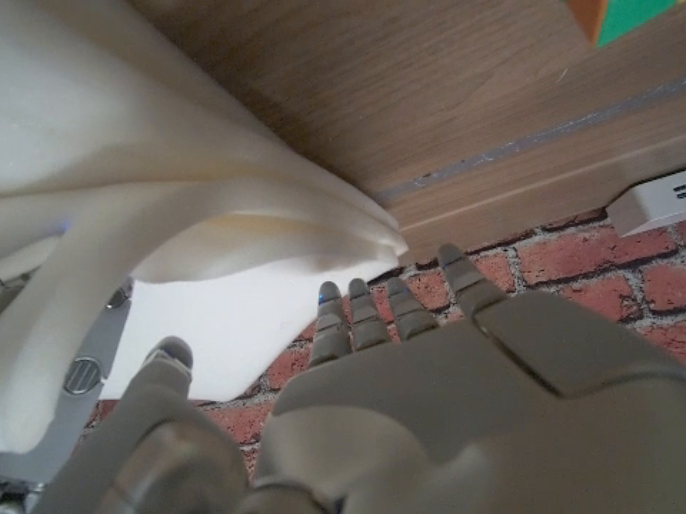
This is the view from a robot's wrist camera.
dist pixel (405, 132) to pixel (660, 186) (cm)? 37.3
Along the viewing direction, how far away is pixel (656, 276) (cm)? 45.2
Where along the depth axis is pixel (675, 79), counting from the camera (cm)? 23.0
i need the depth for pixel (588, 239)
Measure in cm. 48.1
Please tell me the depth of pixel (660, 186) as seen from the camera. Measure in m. 0.393
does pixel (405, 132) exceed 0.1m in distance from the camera yes
